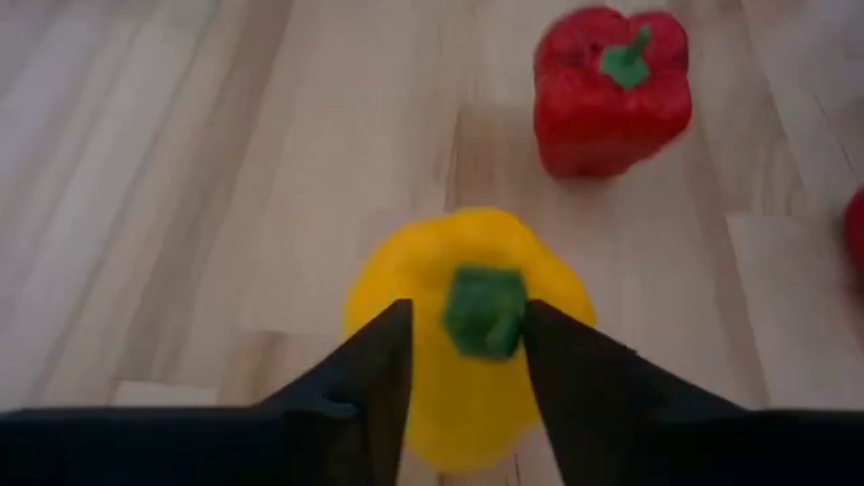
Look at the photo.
Input: What lateral and vertical jog brings the TCP onto the line toward the yellow pepper seen at (465, 336) (m)? Reply in plain English.
Output: Shift it 0.002 meters to the left and 0.004 meters down.
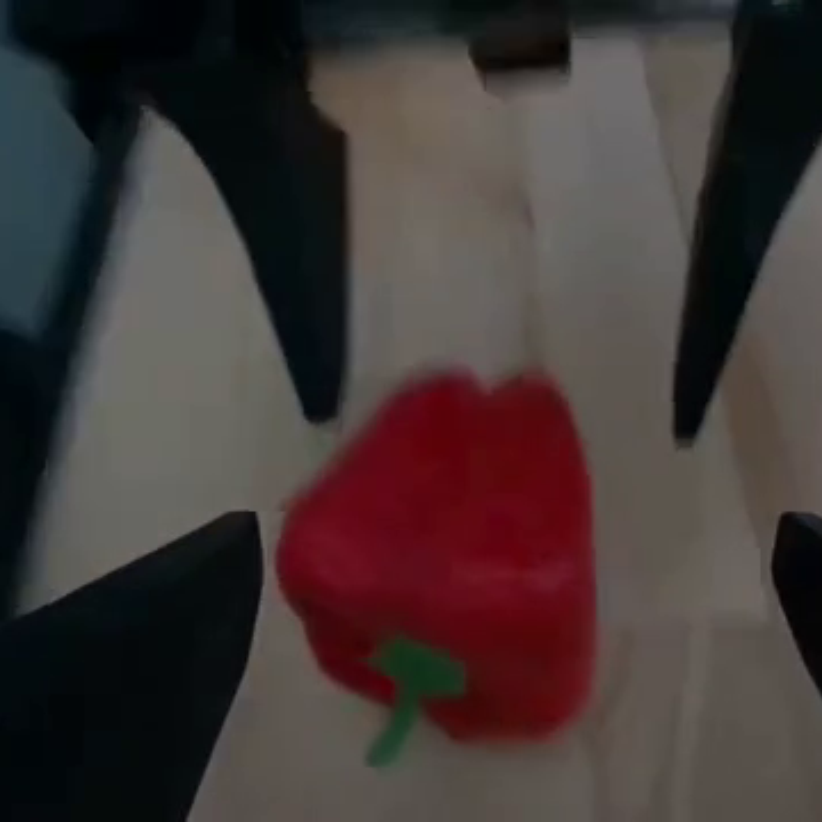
Input: What lateral and vertical jog brings the TCP onto the line toward the pepper seen at (448, 549) (m)? Reply in plain English.
Output: Shift it 0.012 meters to the left and 0.013 meters down.
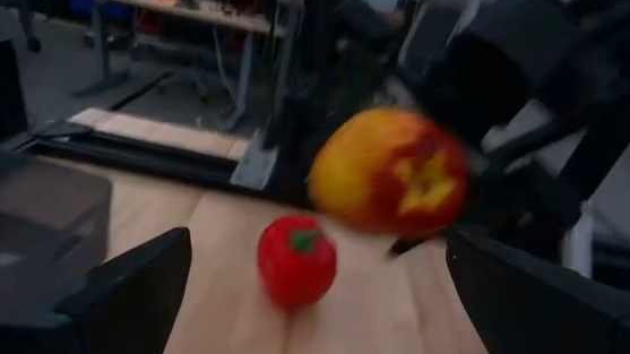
Input: What lateral and vertical jog brings the TCP onto the line toward the blurred orange-yellow fruit seen at (390, 171) (m)? Reply in plain English.
Output: Shift it 0.037 meters to the right and 0.001 meters up.
